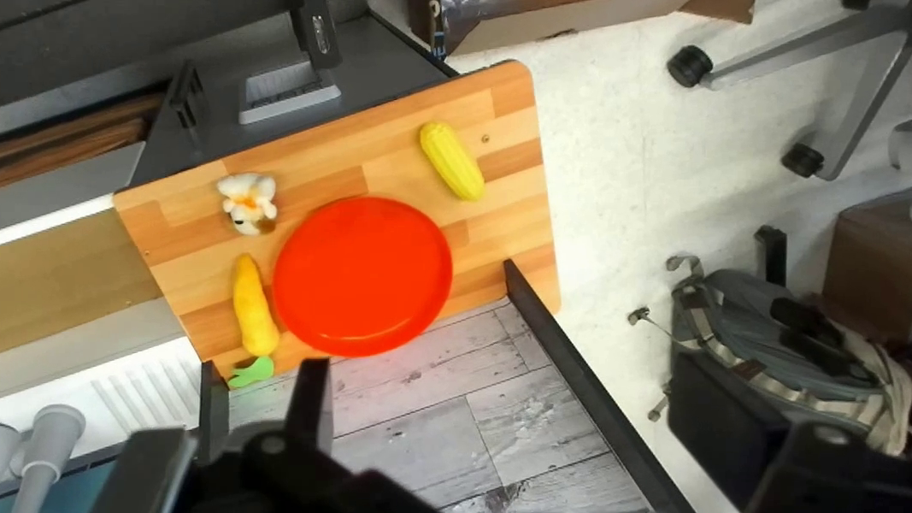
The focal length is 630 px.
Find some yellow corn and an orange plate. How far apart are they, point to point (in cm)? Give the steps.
Yellow corn: pixel (453, 161), depth ≈ 57.8 cm
Orange plate: pixel (363, 274), depth ≈ 63.3 cm
Difference in the image plane ≈ 13.3 cm
Depth difference = 63.3 - 57.8 = 5.5 cm
Total distance = √(difference in the image plane² + depth difference²) = √(13.3² + 5.5²) = 14.4 cm
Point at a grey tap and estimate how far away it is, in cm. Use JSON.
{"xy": [39, 478], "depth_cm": 60.0}
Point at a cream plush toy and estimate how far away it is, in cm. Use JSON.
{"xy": [249, 203], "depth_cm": 55.2}
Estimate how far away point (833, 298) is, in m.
1.45
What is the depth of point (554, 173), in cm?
118.8
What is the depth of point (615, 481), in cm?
47.0
